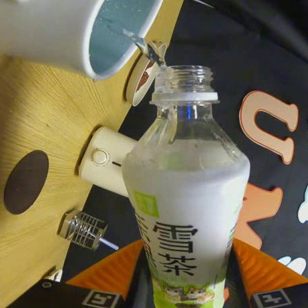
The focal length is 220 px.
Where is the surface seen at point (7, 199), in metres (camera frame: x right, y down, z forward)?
(-0.176, 0.062, 0.209)

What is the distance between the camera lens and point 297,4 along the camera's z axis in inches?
21.43

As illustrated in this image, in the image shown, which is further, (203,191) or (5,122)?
(5,122)

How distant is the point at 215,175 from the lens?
0.253ft

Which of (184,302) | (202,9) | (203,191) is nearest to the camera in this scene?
(203,191)

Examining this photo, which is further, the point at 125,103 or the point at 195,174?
the point at 125,103

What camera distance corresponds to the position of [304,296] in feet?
0.17

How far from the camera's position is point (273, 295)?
61mm

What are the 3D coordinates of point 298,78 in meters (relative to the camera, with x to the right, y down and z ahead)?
(0.654, -0.406, 0.796)

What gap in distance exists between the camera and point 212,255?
9.6 centimetres

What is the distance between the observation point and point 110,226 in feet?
1.97

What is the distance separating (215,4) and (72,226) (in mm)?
1066

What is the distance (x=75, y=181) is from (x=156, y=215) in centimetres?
35.4

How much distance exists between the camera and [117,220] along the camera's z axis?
1.989 ft

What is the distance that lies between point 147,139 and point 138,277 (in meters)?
0.08

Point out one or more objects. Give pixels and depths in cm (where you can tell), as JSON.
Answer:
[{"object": "white cup", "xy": [57, 12]}, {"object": "bottle", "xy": [187, 193], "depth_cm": 7.8}]

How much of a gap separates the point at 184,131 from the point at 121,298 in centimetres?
8.7

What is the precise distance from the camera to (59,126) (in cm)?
27.9
